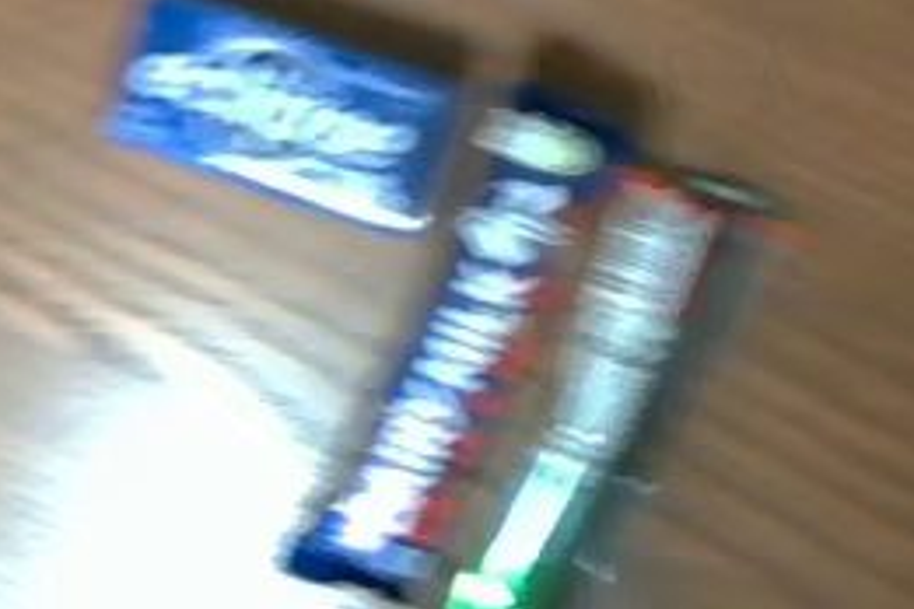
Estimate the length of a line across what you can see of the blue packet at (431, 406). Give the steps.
Actual size ≈ 13.2 cm
Endpoints: (349, 583), (574, 105)
Size in pixels = √((574 − 349)² + (583 − 105)²) = 528 px
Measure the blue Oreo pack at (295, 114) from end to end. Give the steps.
Actual size ≈ 7.8 cm
Endpoints: (130, 59), (443, 163)
Size in pixels = √((443 − 130)² + (163 − 59)²) = 330 px
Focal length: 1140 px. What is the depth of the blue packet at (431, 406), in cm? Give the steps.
Depth = focal length × actual size / size in pixels = 1140 × 13.2 / 528 = 28.5 cm
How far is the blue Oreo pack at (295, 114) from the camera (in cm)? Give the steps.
Depth = focal length × actual size / size in pixels = 1140 × 7.8 / 330 = 26.9 cm
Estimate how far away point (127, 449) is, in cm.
31.1
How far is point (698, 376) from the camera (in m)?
0.29
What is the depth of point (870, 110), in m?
0.28
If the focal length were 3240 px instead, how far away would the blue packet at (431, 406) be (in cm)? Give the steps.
Depth = focal length × actual size / size in pixels = 3240 × 13.2 / 528 = 81.0 cm
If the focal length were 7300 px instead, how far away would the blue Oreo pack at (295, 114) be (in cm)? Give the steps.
Depth = focal length × actual size / size in pixels = 7300 × 7.8 / 330 = 172.5 cm
